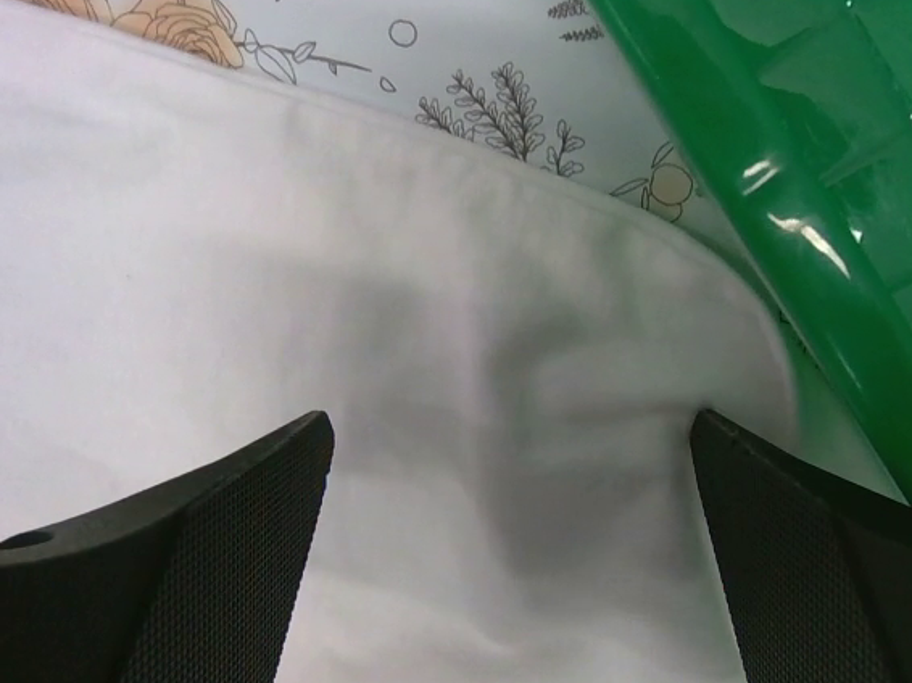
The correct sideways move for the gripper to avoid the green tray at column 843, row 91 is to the left.
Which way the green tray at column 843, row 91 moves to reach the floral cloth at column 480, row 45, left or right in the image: left.
